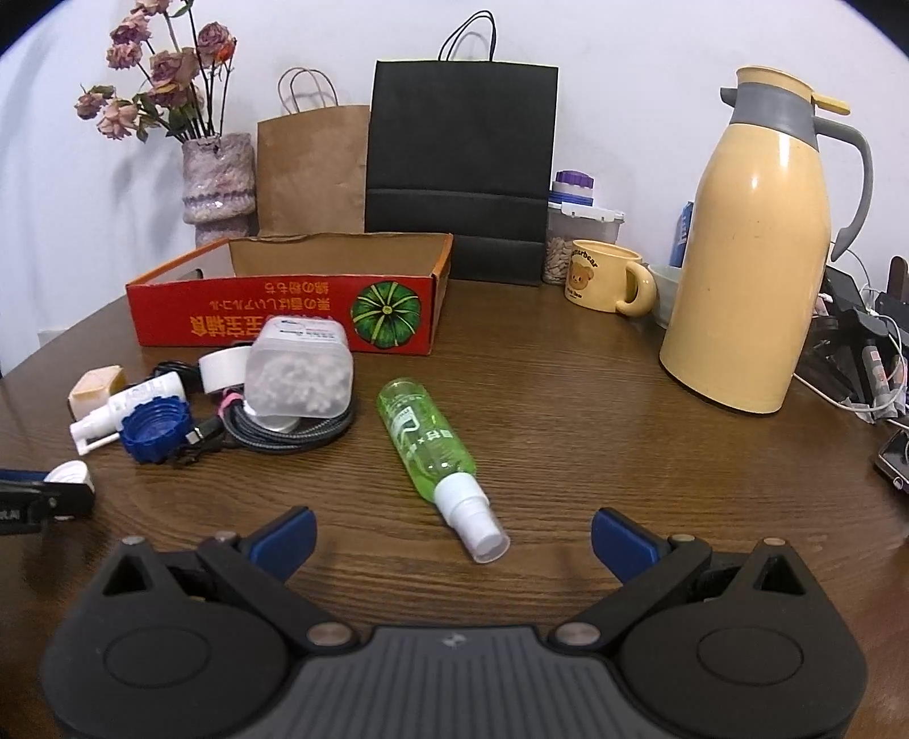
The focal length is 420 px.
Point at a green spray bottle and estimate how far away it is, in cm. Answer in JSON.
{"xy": [440, 468], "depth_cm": 19.9}
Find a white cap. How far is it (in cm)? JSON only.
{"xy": [462, 501], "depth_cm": 18.6}
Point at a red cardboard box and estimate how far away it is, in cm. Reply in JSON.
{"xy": [376, 283], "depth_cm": 32.3}
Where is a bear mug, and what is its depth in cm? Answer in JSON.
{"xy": [607, 275], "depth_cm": 47.8}
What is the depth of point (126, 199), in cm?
62.6
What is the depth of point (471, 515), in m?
0.180
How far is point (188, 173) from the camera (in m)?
0.497
